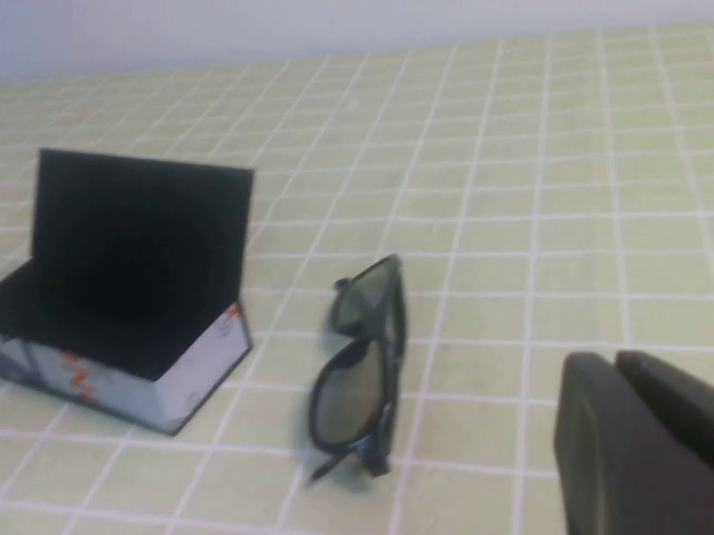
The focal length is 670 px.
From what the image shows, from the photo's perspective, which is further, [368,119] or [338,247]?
[368,119]

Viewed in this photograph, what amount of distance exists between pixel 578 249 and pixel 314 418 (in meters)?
0.195

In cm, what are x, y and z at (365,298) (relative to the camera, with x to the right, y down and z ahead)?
(0.9, 1.2, 35.2)

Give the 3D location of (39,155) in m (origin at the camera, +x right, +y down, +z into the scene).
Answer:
(-0.192, -0.075, 0.422)

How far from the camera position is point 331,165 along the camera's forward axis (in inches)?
21.47

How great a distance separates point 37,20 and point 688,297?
81.8cm

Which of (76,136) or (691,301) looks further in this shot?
(76,136)

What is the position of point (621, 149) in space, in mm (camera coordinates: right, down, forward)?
(198, -90, 487)

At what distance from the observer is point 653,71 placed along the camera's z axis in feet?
1.922

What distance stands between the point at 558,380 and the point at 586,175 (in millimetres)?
199

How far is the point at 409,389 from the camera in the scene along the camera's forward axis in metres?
0.333

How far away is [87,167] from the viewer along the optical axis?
1.321 feet

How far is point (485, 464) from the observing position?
0.957 ft

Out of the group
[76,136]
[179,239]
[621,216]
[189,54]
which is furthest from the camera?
[189,54]

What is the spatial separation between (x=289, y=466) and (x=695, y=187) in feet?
1.032

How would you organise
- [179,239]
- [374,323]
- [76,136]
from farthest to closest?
[76,136] > [179,239] > [374,323]

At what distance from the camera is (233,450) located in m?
0.319

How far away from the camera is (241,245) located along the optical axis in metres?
0.354

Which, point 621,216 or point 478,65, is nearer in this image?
point 621,216

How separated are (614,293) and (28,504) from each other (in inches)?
12.26

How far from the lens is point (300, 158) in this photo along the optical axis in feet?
1.852

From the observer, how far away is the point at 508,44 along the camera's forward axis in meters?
0.701

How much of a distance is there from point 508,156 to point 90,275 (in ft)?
1.011
